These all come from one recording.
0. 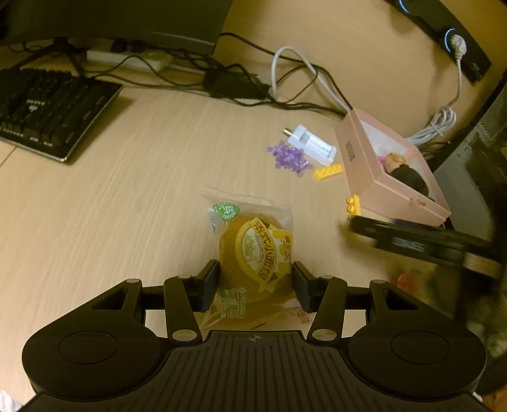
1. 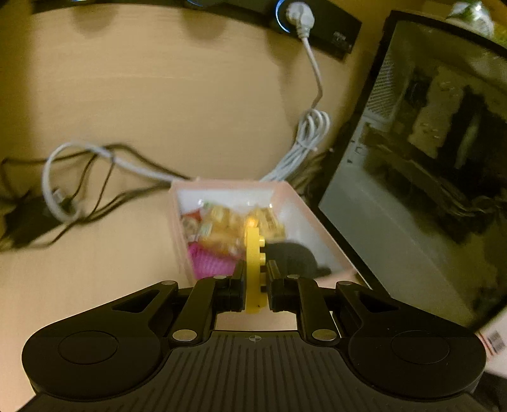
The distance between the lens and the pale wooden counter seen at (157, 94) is 28.1 cm.
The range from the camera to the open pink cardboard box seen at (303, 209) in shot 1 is 36.9 cm.
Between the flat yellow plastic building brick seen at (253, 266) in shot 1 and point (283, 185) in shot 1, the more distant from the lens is point (283, 185) in shot 1.
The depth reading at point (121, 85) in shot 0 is 25.2 cm.
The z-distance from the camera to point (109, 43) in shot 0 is 31.4 cm.
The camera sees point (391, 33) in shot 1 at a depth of 24.0 cm.
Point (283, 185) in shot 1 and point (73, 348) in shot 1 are 38.0 cm apart.
